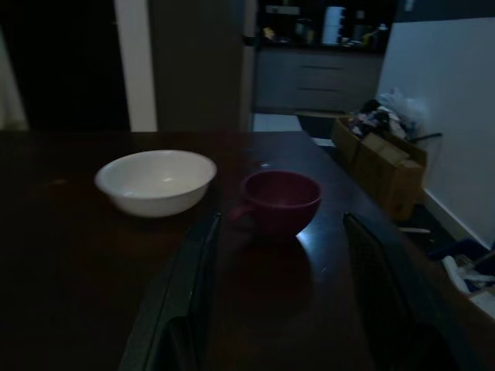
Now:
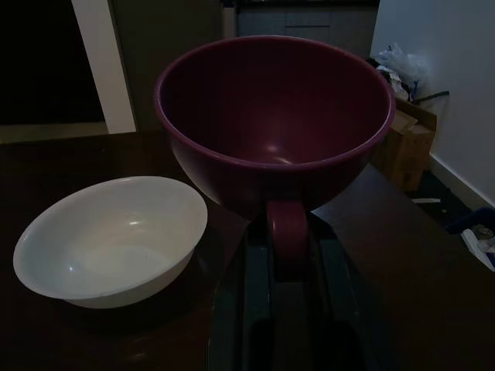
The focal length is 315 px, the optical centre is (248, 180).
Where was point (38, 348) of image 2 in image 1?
[111, 229]
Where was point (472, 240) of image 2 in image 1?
[452, 266]
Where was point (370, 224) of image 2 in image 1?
[328, 196]
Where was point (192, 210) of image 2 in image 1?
[209, 170]
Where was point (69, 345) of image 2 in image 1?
[130, 230]
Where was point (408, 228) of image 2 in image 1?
[355, 201]
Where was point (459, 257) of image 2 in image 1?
[383, 218]
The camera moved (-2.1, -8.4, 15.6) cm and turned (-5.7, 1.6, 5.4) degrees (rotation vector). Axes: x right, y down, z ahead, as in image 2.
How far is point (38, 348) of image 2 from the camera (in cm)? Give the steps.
Same point in image 1: (111, 229)
Lens distortion: small
Without the rotation = (111, 229) rotated by (5.7, -1.6, -5.4) degrees = (106, 211)
Parallax in y = 211 - 348 = -137 px
Pixels from centre = 211 - 180 = 31 px
Depth = (focal length · move down - pixels from centre · move ahead) / parallax = (315 · (-8.4) - 31 · 15.6) / (-137) = (-2646 - 483.6) / (-137) = -3129.6 / (-137) = 22.8 cm
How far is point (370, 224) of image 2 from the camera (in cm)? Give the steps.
Same point in image 1: (328, 196)
Lens distortion: small
Without the rotation = (328, 196) rotated by (5.7, -1.6, -5.4) degrees = (318, 158)
Parallax in y = 158 - 224 = -66 px
Pixels from centre = 158 - 180 = -22 px
Depth = (focal length · move down - pixels from centre · move ahead) / parallax = (315 · (-8.4) - (-22) · 15.6) / (-66) = (-2646 - (-343.2)) / (-66) = -2302.8 / (-66) = 34.9 cm
